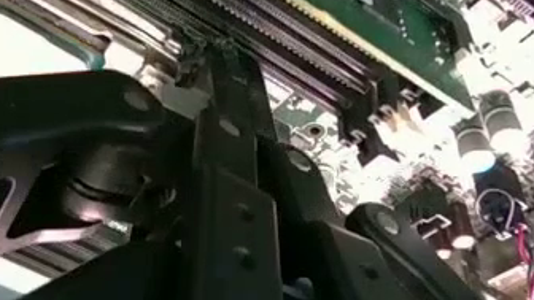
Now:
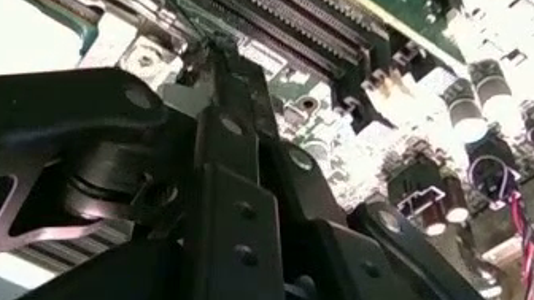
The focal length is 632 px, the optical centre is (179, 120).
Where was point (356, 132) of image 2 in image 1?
[363, 164]
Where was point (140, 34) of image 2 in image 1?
[147, 62]
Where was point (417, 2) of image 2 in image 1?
[425, 43]
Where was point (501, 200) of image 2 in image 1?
[507, 232]
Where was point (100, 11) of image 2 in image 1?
[107, 40]
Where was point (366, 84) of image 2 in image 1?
[373, 118]
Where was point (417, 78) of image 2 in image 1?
[425, 115]
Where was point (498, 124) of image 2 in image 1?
[506, 153]
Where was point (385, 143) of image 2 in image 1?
[391, 171]
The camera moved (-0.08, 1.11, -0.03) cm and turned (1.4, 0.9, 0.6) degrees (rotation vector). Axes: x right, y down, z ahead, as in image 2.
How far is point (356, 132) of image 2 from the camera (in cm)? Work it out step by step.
Same point in image 1: (363, 164)
Lens distortion: small
Without the rotation = (363, 164) rotated by (-1.4, -0.9, -0.6) degrees = (353, 177)
Parallax in y = 177 - 132 = 45 px
Pixels from centre = 177 - 120 = 57 px
Depth = (focal length * move down - pixels from centre * move ahead) / parallax = (632 * 1.11 - 57 * (-0.03)) / 45 = (701.52 - (-1.71)) / 45 = 703.23 / 45 = 15.6 cm
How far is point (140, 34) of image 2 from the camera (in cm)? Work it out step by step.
Same point in image 1: (147, 62)
Lens distortion: small
Without the rotation = (147, 62) rotated by (-1.4, -0.9, -0.6) degrees = (137, 78)
Parallax in y = 78 - 34 = 44 px
Pixels from centre = 78 - 120 = -42 px
Depth = (focal length * move down - pixels from centre * move ahead) / parallax = (632 * 1.11 - (-42) * (-0.03)) / 44 = (701.52 - 1.26) / 44 = 700.26 / 44 = 15.9 cm
